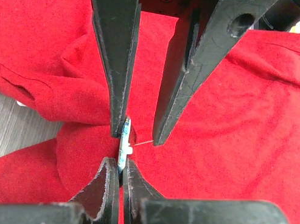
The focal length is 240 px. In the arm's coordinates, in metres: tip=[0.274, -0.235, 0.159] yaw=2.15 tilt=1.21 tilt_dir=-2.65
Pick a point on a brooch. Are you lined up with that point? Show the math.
Brooch: at (125, 147)
Spot straight below the gripper: (120, 164)
Offset right in the picture ≈ -0.002 m
Offset up in the picture ≈ 0.005 m
Picture right, in the arm's axes = (cos(yaw), sin(yaw)) = (cos(2.15), sin(2.15)) = (-0.547, 0.837)
Picture up, in the arm's axes = (-sin(yaw), cos(yaw)) = (-0.837, -0.547)
Move = offset right · picture right + offset up · picture up = -0.002 · (-0.547, 0.837) + 0.005 · (-0.837, -0.547) = (-0.003, -0.004) m
Target = tip + move = (0.274, -0.235) + (-0.003, -0.004) = (0.271, -0.239) m
Length of the move = √((-0.003)² + (-0.004)²) = 0.005 m
Lined up (within 0.02 m)? 0.005 < 0.02, so yes
